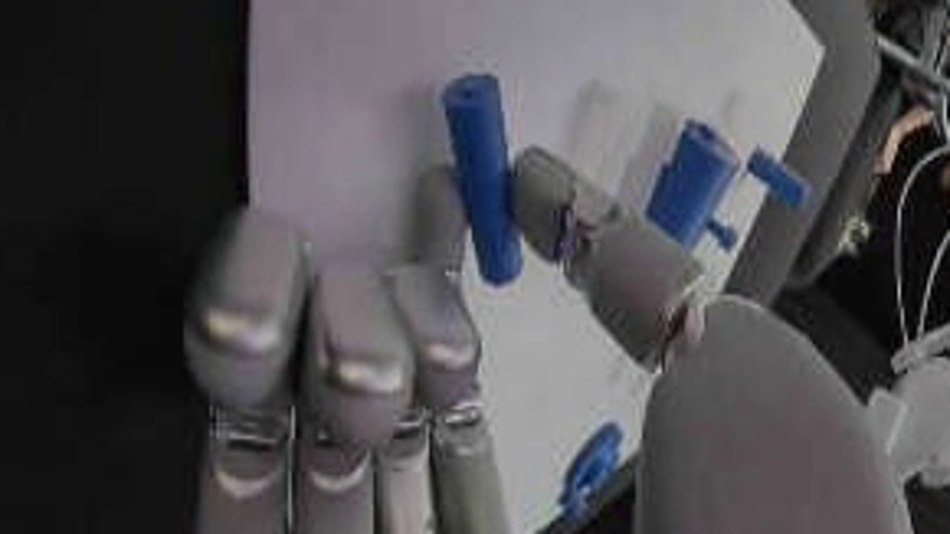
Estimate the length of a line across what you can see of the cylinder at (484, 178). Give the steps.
Physical size ~ 5.5 cm
Edge pixels: (468, 77), (503, 287)
Size in pixels = sqrt((503 - 468)**2 + (287 - 77)**2) = 213 px
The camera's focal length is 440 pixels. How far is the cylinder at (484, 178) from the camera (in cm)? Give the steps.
Distance = focal length * physical size / size in pixels = 440 * 5.5 / 213 = 11.4 cm
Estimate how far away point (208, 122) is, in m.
0.08
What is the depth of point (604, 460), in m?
0.34
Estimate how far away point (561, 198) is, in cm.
11.1
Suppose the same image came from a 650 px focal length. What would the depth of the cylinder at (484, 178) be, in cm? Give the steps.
Distance = focal length * physical size / size in pixels = 650 * 5.5 / 213 = 16.8 cm
